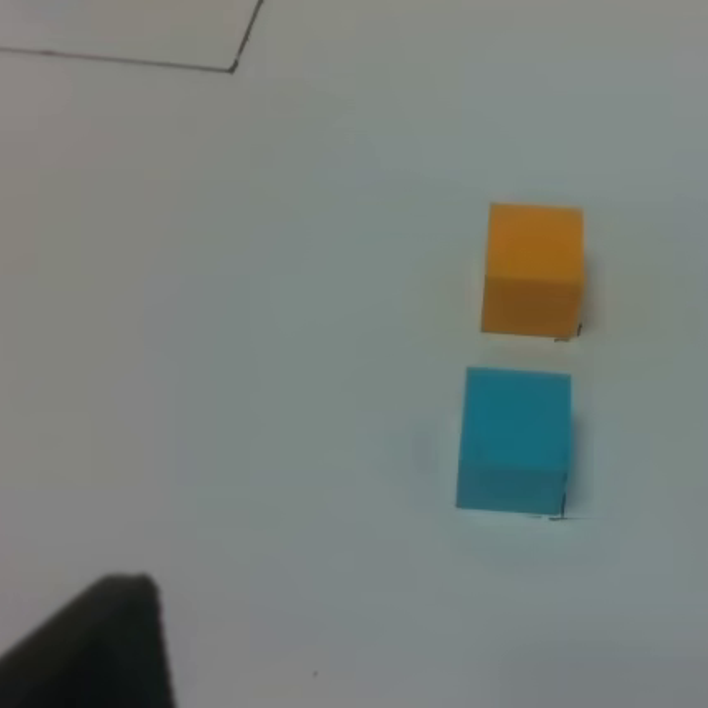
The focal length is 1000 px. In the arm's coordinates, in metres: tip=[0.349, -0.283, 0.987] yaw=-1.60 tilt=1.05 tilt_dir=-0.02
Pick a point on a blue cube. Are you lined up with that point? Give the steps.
Blue cube: at (515, 460)
Going straight down, the gripper lands: below the image
Offset right in the image ≈ 0.021 m
Offset up in the image ≈ 0.142 m
Image right, in the arm's axes = (cos(yaw), sin(yaw)) = (cos(-1.60), sin(-1.60)) = (-0.029, -1.000)
Image up, in the arm's axes = (-sin(yaw), cos(yaw)) = (1.000, -0.029)
Move = offset right × image right + offset up × image up = 0.021 × (-0.029, -1.000) + 0.142 × (1.000, -0.029) = (0.141, -0.025) m
New position = tip + move = (0.349, -0.283) + (0.141, -0.025) = (0.490, -0.308) m
Distance to move = √(0.141² + (-0.025)²) = 0.143 m
Lined up (within 0.02 m)? 0.143 ≥ 0.02, so no
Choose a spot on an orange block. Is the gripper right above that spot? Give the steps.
Orange block: at (533, 280)
Going straight down, the gripper lands: below the image
Offset right in the image ≈ 0.033 m
Offset up in the image ≈ 0.223 m
Image right, in the arm's axes = (cos(yaw), sin(yaw)) = (cos(-1.60), sin(-1.60)) = (-0.029, -1.000)
Image up, in the arm's axes = (-sin(yaw), cos(yaw)) = (1.000, -0.029)
Move = offset right × image right + offset up × image up = 0.033 × (-0.029, -1.000) + 0.223 × (1.000, -0.029) = (0.222, -0.039) m
New position = tip + move = (0.349, -0.283) + (0.222, -0.039) = (0.571, -0.322) m
Distance to move = √(0.222² + (-0.039)²) = 0.225 m
Lined up (within 0.02 m)? 0.225 ≥ 0.02, so no
